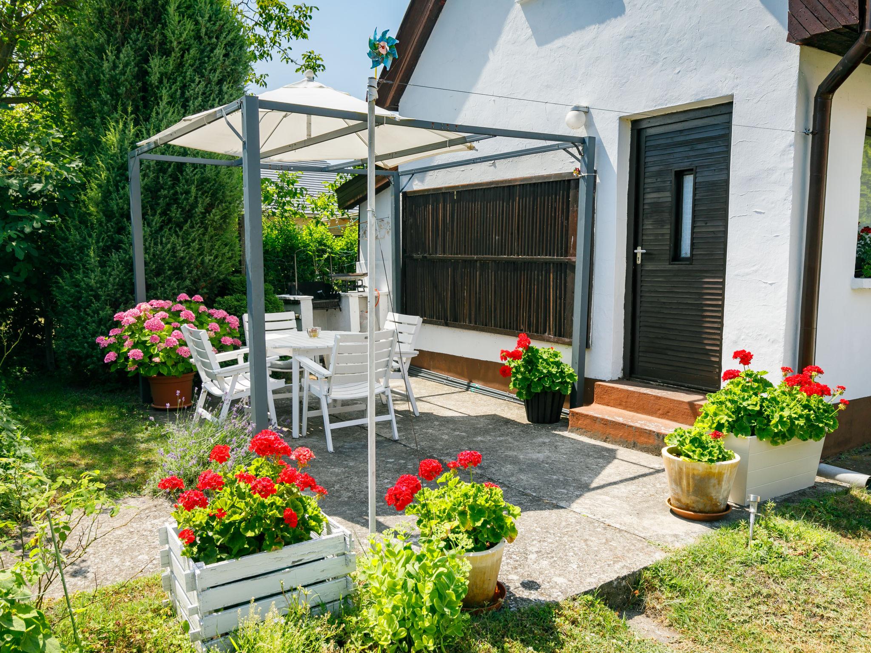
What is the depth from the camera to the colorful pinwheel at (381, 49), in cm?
297.3
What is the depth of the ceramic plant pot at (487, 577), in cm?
293.8
